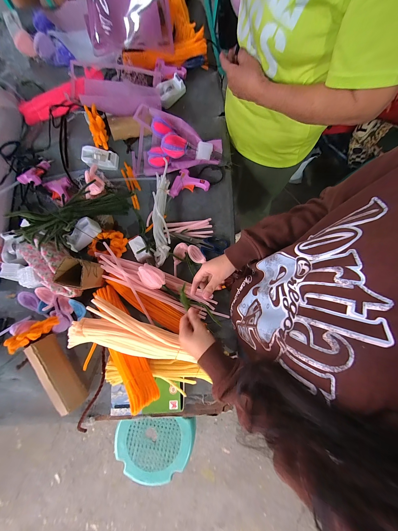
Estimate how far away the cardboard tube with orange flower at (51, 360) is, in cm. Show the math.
Opposite edges: (28, 327), (81, 405)
True span ≈ 22.7 cm
Span in the image = √((81 − 28)² + (405 − 327)²) = 94 px
Focal length ≈ 190 px
Distance from the camera = focal length × true span / span in the image = 190 × 22.7 / 94 = 45.9 cm
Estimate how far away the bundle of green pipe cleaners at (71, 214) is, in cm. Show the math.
Opposite edges: (16, 233), (130, 195)
True span ≈ 33.3 cm
Span in the image = √((130 − 16)² + (233 − 195)²) = 120 px
Distance from the camera = focal length × true span / span in the image = 190 × 33.3 / 120 = 52.7 cm
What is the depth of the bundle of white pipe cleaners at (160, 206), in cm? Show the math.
Opposite edges: (165, 159), (166, 257)
True span ≈ 29.7 cm
Span in the image = √((166 − 165)² + (257 − 159)²) = 98 px
Distance from the camera = focal length × true span / span in the image = 190 × 29.7 / 98 = 57.6 cm
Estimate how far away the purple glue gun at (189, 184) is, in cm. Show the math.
Opposite edges: (169, 191), (209, 183)
True span ≈ 13.3 cm
Span in the image = √((209 − 169)² + (191 − 183)²) = 41 px
Distance from the camera = focal length × true span / span in the image = 190 × 13.3 / 41 = 61.6 cm
